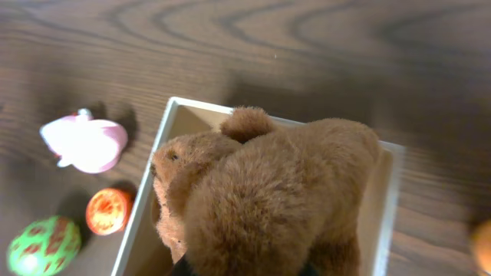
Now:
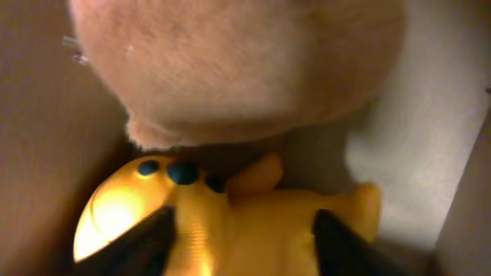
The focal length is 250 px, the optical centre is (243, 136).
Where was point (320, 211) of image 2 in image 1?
on the gripper
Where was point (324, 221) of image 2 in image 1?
on the gripper
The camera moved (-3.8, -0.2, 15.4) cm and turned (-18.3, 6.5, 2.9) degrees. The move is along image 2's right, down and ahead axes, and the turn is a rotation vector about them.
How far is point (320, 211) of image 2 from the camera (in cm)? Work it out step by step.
In image 1: it moves with the camera, so can't triangulate
Depth: about 9.5 cm
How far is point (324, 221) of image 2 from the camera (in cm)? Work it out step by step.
In image 1: it moves with the camera, so can't triangulate
Depth: about 8.6 cm
